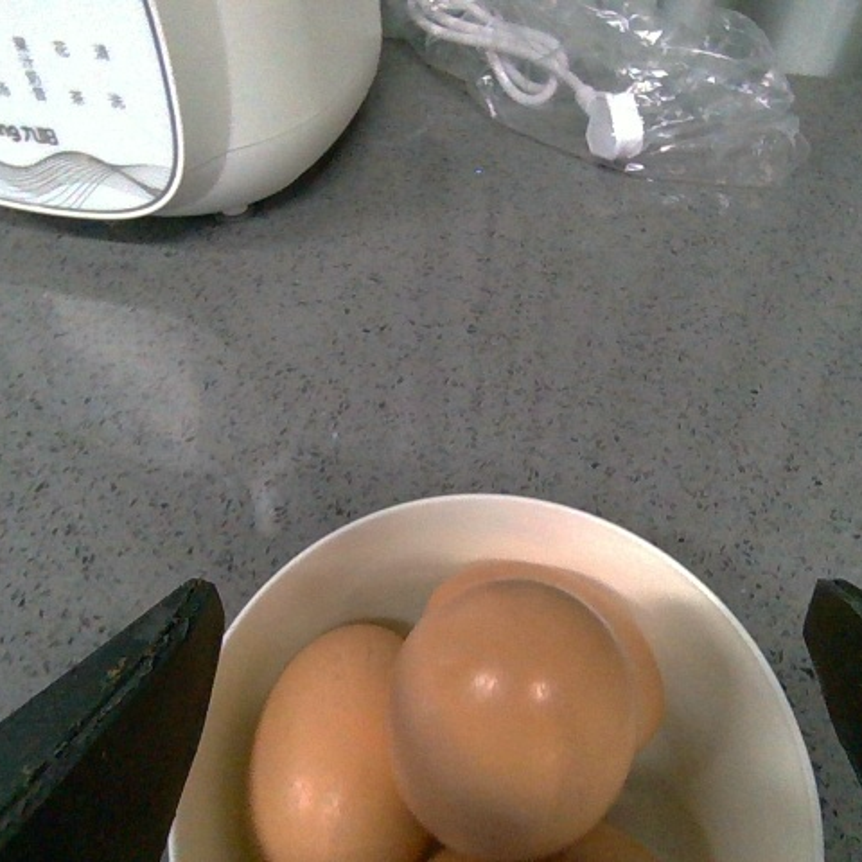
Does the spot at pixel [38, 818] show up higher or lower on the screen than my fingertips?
lower
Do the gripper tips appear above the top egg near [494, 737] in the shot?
yes
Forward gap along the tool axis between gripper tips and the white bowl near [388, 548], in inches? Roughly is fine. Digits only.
2
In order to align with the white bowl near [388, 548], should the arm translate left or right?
left
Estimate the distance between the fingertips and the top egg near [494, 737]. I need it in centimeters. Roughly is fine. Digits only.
2
